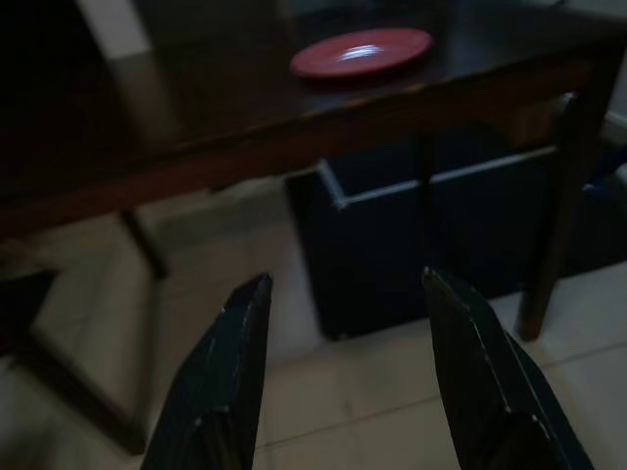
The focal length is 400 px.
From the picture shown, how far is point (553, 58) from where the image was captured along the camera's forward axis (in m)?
0.495

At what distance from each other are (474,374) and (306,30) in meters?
0.900

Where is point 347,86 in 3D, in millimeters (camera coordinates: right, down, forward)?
(36, -189, 523)

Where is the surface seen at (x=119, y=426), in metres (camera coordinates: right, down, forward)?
(-0.414, 0.404, 0.813)

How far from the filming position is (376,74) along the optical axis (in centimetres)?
54.1

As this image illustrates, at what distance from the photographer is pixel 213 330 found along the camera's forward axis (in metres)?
0.084

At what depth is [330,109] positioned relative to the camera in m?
0.476

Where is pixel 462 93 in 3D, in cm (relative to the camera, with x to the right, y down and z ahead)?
(17.8, -17.1, 49.9)

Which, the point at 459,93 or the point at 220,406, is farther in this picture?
the point at 459,93

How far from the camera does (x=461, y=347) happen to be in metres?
0.085

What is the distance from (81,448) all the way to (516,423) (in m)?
1.124

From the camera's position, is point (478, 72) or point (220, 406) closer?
point (220, 406)

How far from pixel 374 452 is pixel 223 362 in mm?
852

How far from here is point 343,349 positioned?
0.988m

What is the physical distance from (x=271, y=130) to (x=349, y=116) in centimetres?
9.5

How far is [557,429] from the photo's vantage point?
6.5 centimetres

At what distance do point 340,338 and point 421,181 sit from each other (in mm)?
596

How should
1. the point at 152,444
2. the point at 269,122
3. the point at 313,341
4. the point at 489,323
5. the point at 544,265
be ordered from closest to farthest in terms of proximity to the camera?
the point at 152,444, the point at 489,323, the point at 269,122, the point at 544,265, the point at 313,341

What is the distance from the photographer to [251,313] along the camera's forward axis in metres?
0.087

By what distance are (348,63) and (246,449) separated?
1.899ft

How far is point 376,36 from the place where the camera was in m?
0.637

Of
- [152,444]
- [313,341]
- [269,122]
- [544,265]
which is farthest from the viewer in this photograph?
[313,341]
